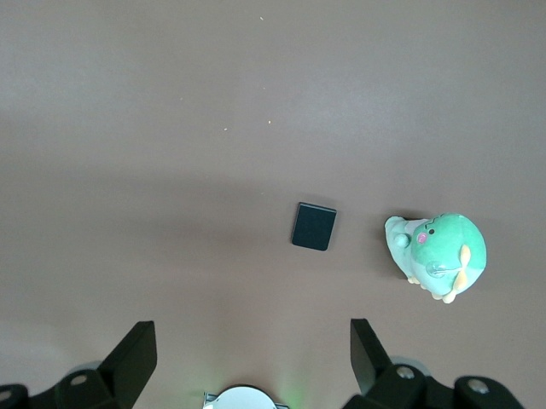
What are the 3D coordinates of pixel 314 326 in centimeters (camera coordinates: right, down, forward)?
(8.2, 25.3, 68.8)

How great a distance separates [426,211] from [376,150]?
15.3 cm

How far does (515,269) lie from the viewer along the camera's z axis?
64.2 cm

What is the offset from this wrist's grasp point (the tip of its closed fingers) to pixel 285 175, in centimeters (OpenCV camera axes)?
(3.0, -11.8, 46.6)

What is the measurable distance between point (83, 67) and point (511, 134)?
2.616 feet

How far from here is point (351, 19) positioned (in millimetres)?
570

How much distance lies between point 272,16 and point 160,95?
246 mm

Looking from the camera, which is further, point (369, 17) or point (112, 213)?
point (112, 213)

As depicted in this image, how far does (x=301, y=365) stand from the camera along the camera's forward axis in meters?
0.708

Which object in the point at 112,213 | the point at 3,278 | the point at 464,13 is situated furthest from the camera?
the point at 3,278

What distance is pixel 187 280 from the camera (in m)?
0.682

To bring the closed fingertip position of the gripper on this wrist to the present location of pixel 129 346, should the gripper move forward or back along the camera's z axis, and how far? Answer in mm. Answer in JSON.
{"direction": "back", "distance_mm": 39}

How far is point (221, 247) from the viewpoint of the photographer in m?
0.665

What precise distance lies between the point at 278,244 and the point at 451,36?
486mm

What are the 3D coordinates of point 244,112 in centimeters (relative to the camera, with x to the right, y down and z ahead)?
(-5.7, -17.4, 61.1)

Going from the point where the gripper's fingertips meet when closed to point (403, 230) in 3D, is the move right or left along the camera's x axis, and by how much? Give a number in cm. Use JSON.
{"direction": "right", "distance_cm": 23.2}

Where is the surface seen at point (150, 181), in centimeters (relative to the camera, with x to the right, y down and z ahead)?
(-24.3, -4.8, 64.4)

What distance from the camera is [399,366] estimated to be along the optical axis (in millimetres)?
110

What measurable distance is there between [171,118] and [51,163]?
10.34 inches

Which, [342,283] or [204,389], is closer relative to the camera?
[342,283]

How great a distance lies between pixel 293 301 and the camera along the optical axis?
2.229 feet

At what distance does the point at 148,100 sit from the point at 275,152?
259 mm

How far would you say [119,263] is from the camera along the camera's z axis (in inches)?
26.87

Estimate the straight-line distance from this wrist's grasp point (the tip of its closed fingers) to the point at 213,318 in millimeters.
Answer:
574

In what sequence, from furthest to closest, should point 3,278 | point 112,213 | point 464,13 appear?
point 3,278, point 112,213, point 464,13

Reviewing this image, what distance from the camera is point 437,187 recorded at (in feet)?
2.029

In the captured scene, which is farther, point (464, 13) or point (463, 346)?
point (463, 346)
